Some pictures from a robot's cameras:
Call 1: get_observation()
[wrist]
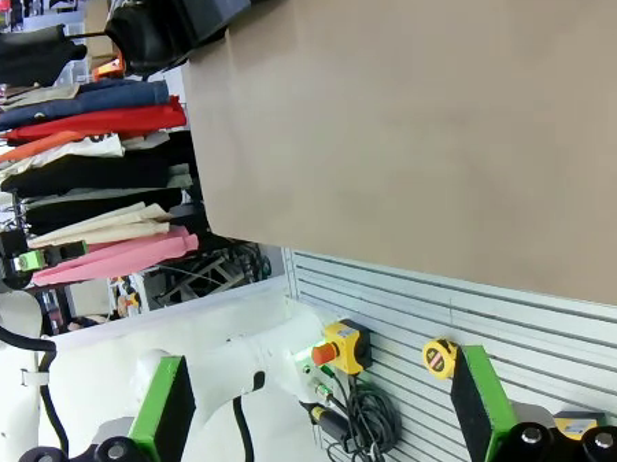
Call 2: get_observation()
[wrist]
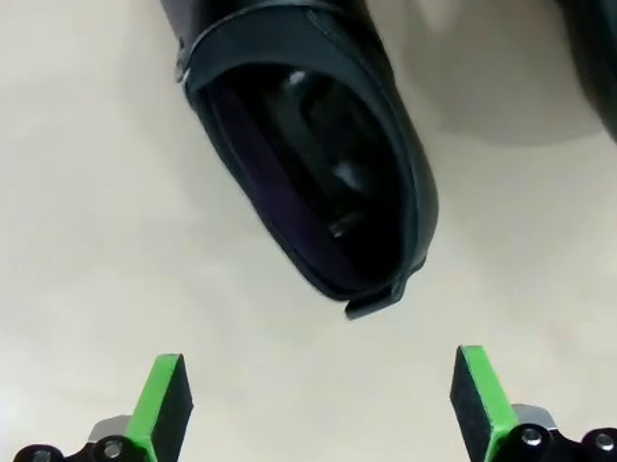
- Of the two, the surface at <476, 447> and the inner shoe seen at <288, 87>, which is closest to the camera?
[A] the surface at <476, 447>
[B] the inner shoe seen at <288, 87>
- [A]
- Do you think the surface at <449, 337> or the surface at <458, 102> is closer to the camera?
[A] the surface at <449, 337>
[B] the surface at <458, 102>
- [B]
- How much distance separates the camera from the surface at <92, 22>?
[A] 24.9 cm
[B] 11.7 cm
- [A]
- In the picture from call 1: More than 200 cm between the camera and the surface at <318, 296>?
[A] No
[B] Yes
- [A]
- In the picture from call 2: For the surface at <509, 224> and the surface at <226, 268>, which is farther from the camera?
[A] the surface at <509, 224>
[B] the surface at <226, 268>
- [B]
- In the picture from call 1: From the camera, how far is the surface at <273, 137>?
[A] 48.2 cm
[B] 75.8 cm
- [B]
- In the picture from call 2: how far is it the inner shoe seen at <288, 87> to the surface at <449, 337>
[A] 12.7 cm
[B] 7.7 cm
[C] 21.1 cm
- [C]
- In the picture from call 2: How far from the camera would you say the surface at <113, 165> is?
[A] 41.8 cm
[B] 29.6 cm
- [B]
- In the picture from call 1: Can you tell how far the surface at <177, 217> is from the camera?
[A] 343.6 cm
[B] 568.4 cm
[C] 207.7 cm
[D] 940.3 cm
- [C]
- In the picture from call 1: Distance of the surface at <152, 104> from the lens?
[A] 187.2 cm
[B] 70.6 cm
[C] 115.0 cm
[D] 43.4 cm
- [A]
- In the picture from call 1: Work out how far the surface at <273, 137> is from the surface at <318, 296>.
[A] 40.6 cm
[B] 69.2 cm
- [A]
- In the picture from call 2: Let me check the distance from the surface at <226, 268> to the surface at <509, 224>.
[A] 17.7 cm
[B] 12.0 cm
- [A]
